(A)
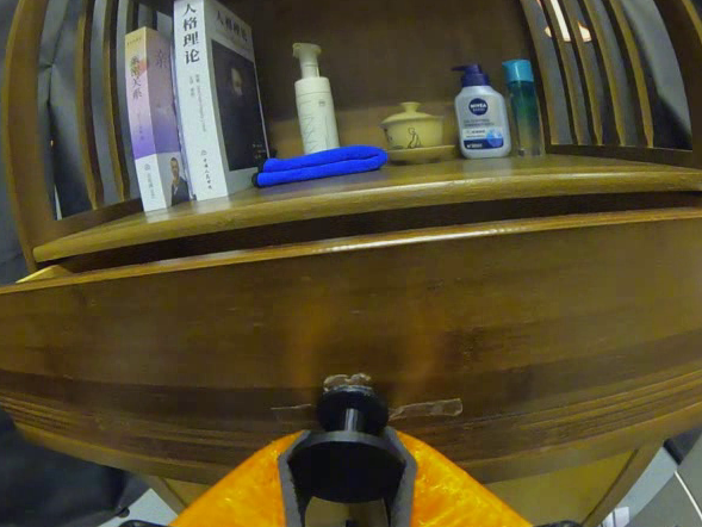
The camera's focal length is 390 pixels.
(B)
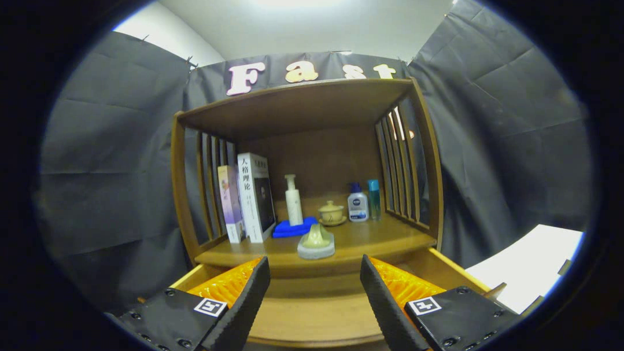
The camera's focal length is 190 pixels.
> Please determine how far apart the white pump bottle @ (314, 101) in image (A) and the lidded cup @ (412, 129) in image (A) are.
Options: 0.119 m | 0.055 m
0.119 m
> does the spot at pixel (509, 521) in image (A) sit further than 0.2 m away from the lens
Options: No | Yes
No
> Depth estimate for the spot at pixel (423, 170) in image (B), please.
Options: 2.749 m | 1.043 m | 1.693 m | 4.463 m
1.043 m
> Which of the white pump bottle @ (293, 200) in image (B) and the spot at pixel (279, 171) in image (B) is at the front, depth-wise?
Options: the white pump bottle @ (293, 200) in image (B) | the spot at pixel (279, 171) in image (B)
the white pump bottle @ (293, 200) in image (B)
